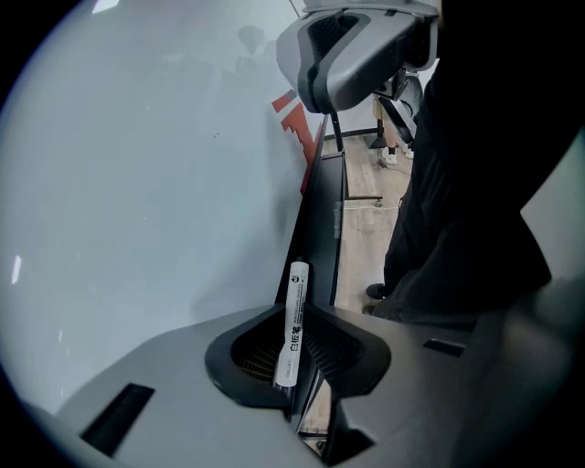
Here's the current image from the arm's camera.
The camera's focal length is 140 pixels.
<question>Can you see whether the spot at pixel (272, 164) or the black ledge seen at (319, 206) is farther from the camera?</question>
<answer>The black ledge seen at (319, 206)</answer>
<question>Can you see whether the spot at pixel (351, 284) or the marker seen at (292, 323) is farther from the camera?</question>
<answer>The spot at pixel (351, 284)</answer>
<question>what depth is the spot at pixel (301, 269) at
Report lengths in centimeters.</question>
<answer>Approximately 11.5 centimeters</answer>
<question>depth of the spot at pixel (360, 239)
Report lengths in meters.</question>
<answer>Approximately 0.919 meters</answer>
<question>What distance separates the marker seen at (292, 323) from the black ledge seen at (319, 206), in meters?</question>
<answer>Approximately 0.132 meters</answer>
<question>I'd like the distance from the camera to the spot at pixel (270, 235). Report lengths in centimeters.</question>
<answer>Approximately 11.2 centimeters</answer>
